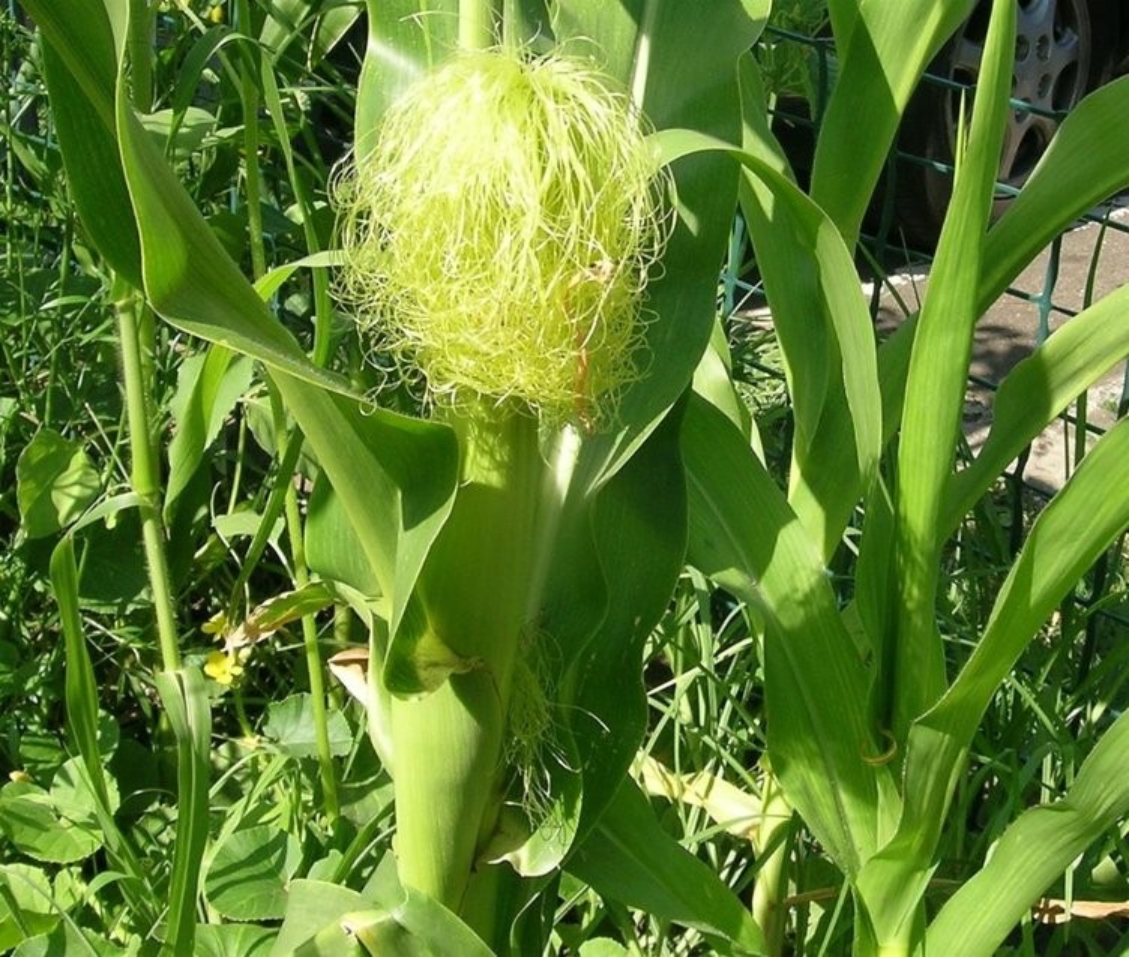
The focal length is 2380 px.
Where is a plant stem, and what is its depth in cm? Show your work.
Pixel: (307, 620)
Edges: (270, 386), (334, 827)
Apparent size = sqrt((334 - 270)**2 + (827 - 386)**2) = 446 px
True size ~ 18.6 cm
Distance from the camera = focal length * true size / apparent size = 2380 * 18.6 / 446 = 99.3 cm
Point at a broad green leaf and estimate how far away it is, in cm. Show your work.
Pixel: (794, 638)
Edges: (695, 399), (867, 854)
Apparent size = sqrt((867 - 695)**2 + (854 - 399)**2) = 486 px
True size ~ 17.4 cm
Distance from the camera = focal length * true size / apparent size = 2380 * 17.4 / 486 = 85.2 cm
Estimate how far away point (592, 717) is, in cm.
84.7
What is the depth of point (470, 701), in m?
0.809
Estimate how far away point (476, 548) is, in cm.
79.3
